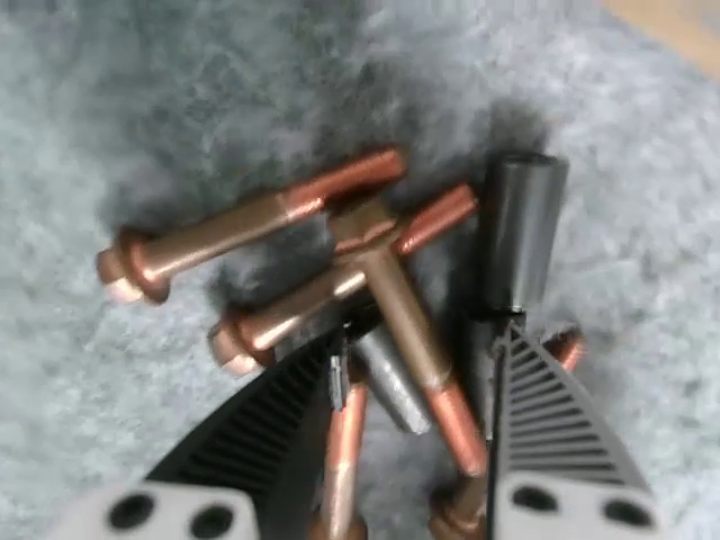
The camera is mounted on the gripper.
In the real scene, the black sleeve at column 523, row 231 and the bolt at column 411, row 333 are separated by 35 mm, point to point.
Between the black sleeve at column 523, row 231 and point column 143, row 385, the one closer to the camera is the black sleeve at column 523, row 231.
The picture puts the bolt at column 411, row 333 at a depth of 119 mm.
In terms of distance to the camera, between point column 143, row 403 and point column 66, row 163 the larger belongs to point column 143, row 403.
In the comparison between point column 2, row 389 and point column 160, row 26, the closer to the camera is point column 160, row 26.
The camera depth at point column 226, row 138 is 119 mm.
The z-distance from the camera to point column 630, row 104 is 120 mm.
